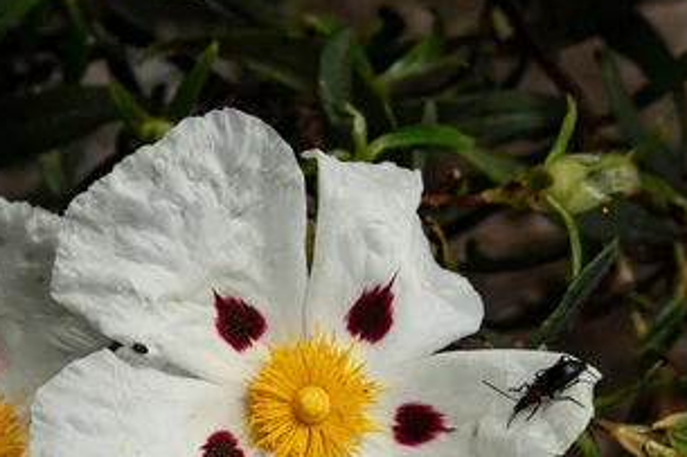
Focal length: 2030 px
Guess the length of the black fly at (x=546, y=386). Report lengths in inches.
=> 0.5 inches.
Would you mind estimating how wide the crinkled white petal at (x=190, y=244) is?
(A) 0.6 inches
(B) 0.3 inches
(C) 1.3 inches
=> (C) 1.3 inches
